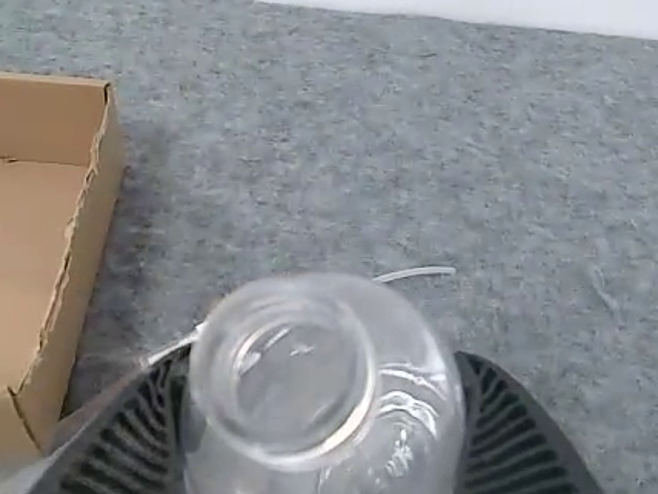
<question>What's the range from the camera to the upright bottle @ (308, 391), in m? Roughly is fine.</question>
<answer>0.11 metres</answer>
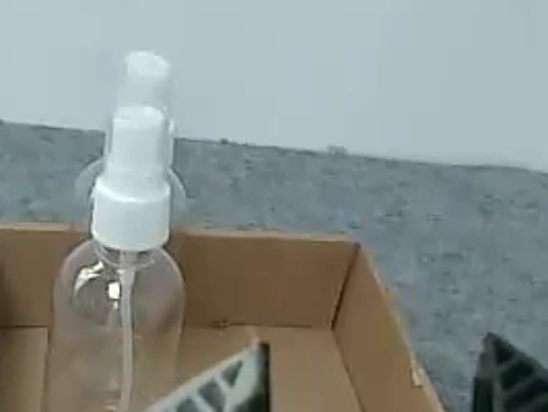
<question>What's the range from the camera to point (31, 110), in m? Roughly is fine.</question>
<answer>0.68 metres</answer>
